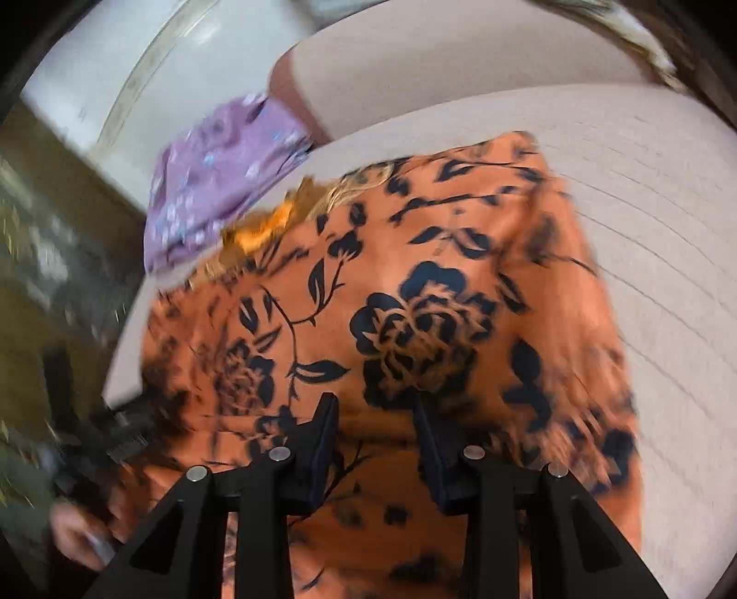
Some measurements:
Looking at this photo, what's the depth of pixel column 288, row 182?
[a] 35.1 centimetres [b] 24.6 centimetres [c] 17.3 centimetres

[a] 35.1 centimetres

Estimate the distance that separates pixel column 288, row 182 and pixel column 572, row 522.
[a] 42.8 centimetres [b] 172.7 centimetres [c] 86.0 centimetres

[a] 42.8 centimetres

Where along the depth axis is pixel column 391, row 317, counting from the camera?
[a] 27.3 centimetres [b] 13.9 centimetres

[b] 13.9 centimetres

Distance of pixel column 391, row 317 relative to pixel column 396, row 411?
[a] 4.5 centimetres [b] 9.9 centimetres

[a] 4.5 centimetres

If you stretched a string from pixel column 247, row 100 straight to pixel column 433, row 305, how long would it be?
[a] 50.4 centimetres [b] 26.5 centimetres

[a] 50.4 centimetres

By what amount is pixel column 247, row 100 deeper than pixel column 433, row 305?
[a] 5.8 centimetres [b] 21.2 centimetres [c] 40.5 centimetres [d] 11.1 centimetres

[b] 21.2 centimetres

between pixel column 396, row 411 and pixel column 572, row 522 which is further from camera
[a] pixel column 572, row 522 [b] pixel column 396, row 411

[b] pixel column 396, row 411

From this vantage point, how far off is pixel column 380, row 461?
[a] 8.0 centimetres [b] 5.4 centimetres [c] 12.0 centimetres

[c] 12.0 centimetres

